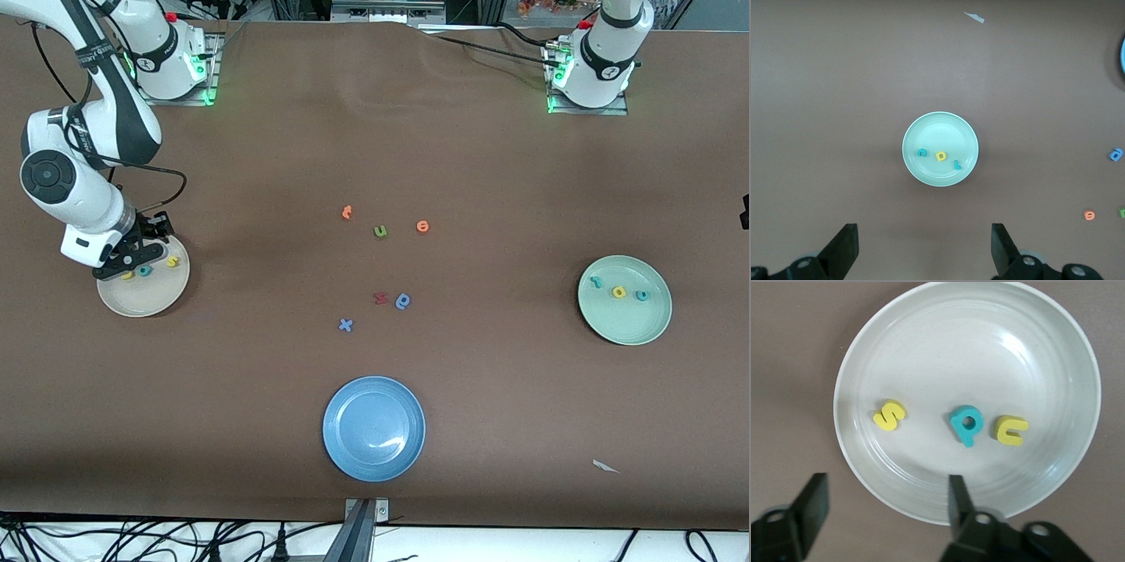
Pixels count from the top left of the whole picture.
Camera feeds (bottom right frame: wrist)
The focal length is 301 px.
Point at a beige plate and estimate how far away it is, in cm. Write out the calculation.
Position in the image: (969, 348)
Opposite edges: (833, 414), (1100, 383)
Span in the image = √((1100 - 833)² + (414 - 383)²) = 269 px
True span ≈ 19.6 cm
Distance = focal length × true span / span in the image = 301 × 19.6 / 269 = 21.9 cm
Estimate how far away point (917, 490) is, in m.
0.26
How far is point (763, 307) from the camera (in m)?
0.23
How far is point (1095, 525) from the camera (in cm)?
27.6
